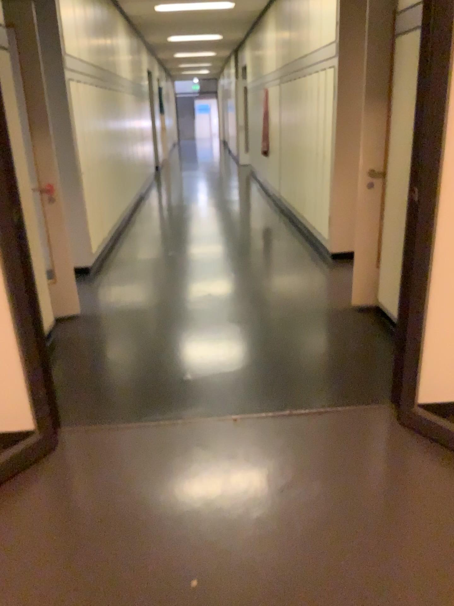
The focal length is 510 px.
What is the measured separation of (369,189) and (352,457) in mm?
2170

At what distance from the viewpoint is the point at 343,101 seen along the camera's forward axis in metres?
4.63

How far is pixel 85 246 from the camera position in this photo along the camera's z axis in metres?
4.83

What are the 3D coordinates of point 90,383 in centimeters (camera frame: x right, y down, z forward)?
(-79, 51, 298)

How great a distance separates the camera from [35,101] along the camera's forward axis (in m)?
3.41

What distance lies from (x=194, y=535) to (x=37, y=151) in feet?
9.03

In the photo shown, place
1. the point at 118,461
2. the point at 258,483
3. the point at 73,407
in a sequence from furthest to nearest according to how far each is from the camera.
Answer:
the point at 73,407 → the point at 118,461 → the point at 258,483

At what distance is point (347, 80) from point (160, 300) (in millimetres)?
2550

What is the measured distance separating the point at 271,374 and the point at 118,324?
52.6 inches

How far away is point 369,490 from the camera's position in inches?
81.5

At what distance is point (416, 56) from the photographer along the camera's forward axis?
2717mm

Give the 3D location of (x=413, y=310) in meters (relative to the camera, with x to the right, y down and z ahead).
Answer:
(0.82, 0.06, 2.23)

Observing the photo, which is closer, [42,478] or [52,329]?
[42,478]

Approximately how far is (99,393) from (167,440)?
0.62 meters

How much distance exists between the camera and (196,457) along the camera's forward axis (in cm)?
232

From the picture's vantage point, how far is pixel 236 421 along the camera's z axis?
2.57m

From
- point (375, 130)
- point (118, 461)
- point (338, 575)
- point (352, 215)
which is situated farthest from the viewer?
point (352, 215)

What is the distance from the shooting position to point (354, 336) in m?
3.48

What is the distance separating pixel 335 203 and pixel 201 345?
2.29 meters

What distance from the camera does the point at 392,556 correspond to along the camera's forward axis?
1764mm

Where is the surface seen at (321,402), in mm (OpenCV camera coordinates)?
(507, 562, 2705)

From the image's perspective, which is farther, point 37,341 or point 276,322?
point 276,322
